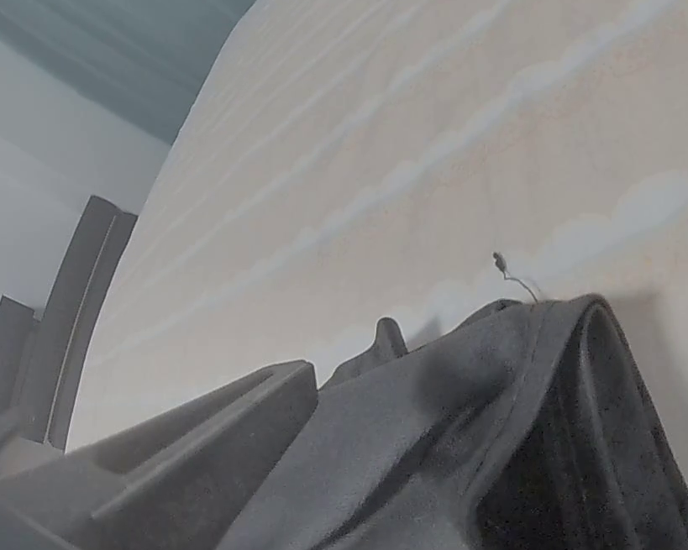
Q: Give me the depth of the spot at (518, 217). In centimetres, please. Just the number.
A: 14
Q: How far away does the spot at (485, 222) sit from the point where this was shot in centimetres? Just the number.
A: 16
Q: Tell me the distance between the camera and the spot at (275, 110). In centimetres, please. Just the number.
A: 44
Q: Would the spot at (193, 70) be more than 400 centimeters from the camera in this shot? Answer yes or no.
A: No
